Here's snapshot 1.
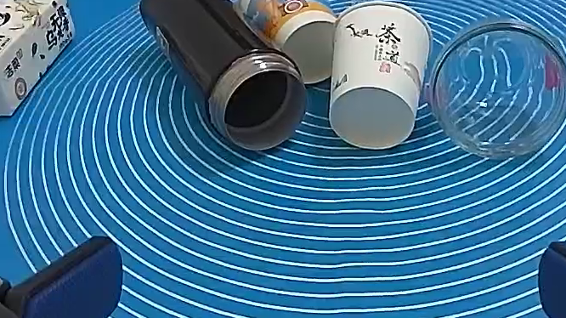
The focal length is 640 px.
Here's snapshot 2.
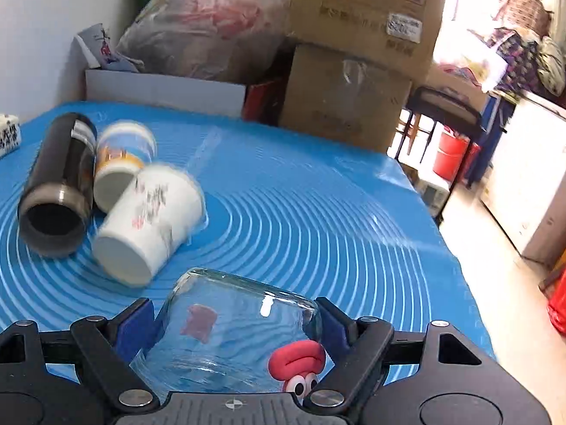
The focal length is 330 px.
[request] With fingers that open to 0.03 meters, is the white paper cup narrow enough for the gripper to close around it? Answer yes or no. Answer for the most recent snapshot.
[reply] No.
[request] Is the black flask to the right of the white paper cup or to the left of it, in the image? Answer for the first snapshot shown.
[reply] Left.
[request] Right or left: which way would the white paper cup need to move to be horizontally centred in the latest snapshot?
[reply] Right.
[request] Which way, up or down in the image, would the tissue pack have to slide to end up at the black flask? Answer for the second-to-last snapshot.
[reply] Down.
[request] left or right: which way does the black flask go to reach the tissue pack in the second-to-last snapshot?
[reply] Left.
